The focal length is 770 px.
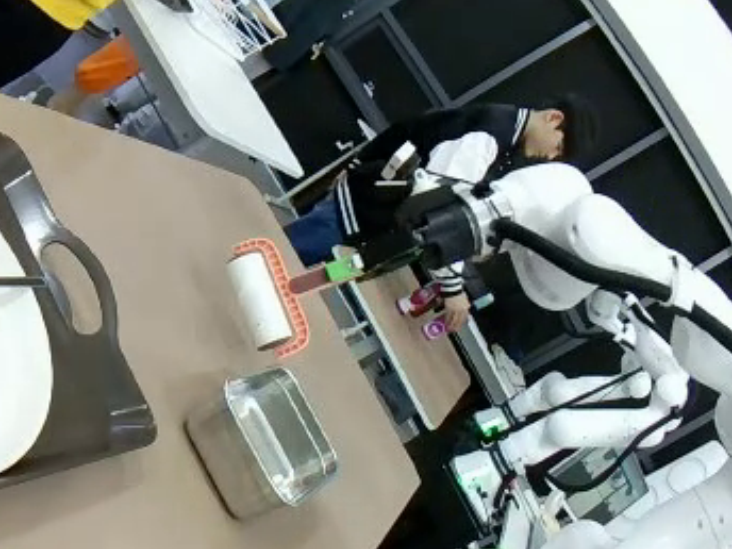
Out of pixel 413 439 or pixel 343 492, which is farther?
pixel 413 439

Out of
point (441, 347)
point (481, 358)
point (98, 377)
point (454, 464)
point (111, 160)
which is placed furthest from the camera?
point (481, 358)

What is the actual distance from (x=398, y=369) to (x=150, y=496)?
1599mm

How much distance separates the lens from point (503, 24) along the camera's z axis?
429.4 cm

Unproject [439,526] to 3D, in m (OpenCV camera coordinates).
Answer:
(0.214, 0.681, 2.040)

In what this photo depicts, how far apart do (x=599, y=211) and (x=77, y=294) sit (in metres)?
0.564

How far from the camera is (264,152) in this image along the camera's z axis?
159.5 centimetres

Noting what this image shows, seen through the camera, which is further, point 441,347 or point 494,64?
point 494,64

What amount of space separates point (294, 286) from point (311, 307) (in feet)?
1.116

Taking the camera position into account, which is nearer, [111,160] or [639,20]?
[111,160]

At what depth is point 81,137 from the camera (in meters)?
0.782

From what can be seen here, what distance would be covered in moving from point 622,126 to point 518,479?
248.1 cm

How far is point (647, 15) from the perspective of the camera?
12.978 ft

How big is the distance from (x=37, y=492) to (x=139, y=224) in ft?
1.331

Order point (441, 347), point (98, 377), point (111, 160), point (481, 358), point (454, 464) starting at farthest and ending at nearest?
point (481, 358) > point (441, 347) > point (454, 464) > point (111, 160) > point (98, 377)

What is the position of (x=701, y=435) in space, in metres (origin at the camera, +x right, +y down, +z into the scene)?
(1.983, 0.875, 4.183)

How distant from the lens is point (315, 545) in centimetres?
74.8

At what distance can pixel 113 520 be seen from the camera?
19.26 inches

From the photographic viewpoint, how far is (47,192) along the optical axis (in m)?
0.647

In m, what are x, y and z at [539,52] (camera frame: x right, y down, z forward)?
(1.012, -1.271, 4.259)

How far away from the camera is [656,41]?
395.7 cm

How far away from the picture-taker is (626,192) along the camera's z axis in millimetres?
4242

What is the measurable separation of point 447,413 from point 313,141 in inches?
100.27
